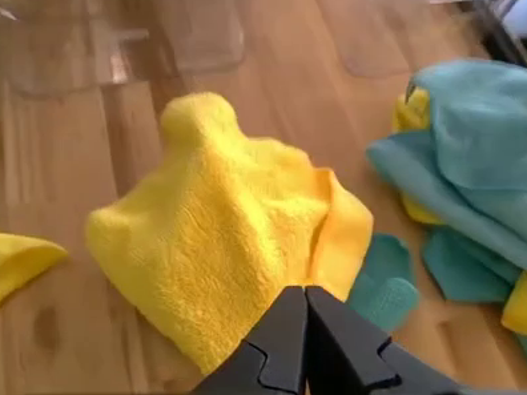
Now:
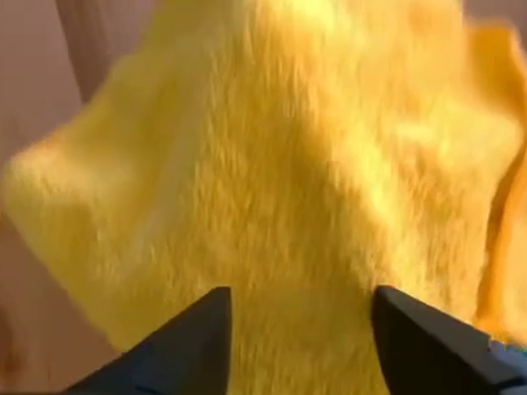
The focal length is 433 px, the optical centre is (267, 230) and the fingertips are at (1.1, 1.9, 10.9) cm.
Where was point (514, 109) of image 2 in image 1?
[327, 199]
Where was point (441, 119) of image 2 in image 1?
[290, 199]
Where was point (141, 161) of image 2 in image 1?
[154, 210]
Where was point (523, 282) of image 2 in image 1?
[332, 270]
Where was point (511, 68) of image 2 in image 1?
[328, 185]
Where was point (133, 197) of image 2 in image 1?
[150, 224]
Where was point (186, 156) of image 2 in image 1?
[179, 200]
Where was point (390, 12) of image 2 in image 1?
[268, 158]
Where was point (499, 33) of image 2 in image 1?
[324, 172]
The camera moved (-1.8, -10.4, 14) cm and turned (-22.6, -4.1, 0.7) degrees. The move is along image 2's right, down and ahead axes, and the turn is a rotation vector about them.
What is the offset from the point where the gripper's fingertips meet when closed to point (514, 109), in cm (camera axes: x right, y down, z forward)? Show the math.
Match in image 1: (327, 199)
Lens distortion: small
Corrected for the turn = (327, 199) rotated by (22.6, 4.1, -0.7) degrees = (367, 9)
Disparity in x = 367 − 514 = -147 px
Pixels from centre = 367 − 267 = 100 px
Depth = (focal length × move right − pixels from centre × move ahead) / disparity = (433 × (-1.8) − 100 × 14) / (-147) = (-779.4 − 1400) / (-147) = -2179.4 / (-147) = 14.8 cm
Right of the camera = (x − centre x) × depth / focal length = (514 − 267) × 14.8 / 433 = 8.4 cm
Down from the camera = (y − centre y) × depth / focal length = (109 − 230) × 14.8 / 433 = -4.1 cm
From the fingertips = (right, down, depth) − fingertips = (8.4, -4.1, 14.8) − (1.1, 1.9, 10.9) = (7.3, -6.0, 3.9) cm
Would the fingertips close on that exact spot? no
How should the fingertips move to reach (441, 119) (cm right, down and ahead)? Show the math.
Match in image 1: (290, 199)
Lens distortion: small
Corrected for the turn = (290, 199) rotated by (22.6, 4.1, -0.7) degrees = (325, 11)
Disparity in x = 325 − 441 = -116 px
Pixels from centre = 325 − 267 = 58 px
Depth = (focal length × move right − pixels from centre × move ahead) / disparity = (433 × (-1.8) − 58 × 14) / (-116) = (-779.4 − 812) / (-116) = -1591.4 / (-116) = 13.7 cm
Right of the camera = (x − centre x) × depth / focal length = (441 − 267) × 13.7 / 433 = 5.5 cm
Down from the camera = (y − centre y) × depth / focal length = (119 − 230) × 13.7 / 433 = -3.5 cm
From the fingertips = (right, down, depth) − fingertips = (5.5, -3.5, 13.7) − (1.1, 1.9, 10.9) = (4.4, -5.4, 2.8) cm
Would the fingertips close on that exact spot? no
